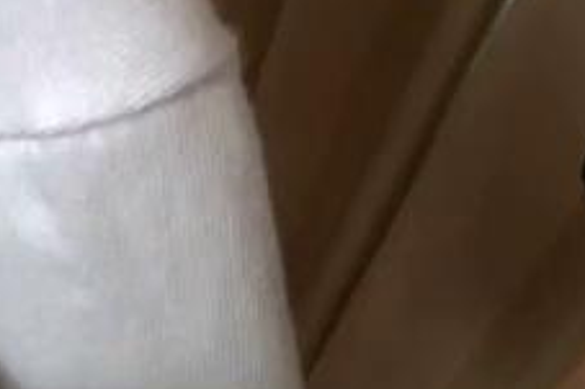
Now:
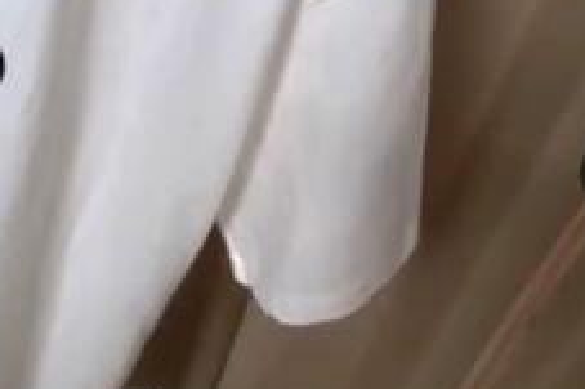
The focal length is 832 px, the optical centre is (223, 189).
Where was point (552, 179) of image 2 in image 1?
out of view
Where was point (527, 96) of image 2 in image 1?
out of view
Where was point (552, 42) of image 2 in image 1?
out of view
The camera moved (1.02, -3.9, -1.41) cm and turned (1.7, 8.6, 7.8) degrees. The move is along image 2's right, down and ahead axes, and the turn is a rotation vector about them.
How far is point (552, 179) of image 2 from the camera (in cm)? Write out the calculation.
Match in image 1: out of view, so can't triangulate
Depth by eye ≈ 57.7 cm
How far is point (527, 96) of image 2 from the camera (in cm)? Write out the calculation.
Match in image 1: out of view, so can't triangulate
Depth by eye ≈ 57.7 cm
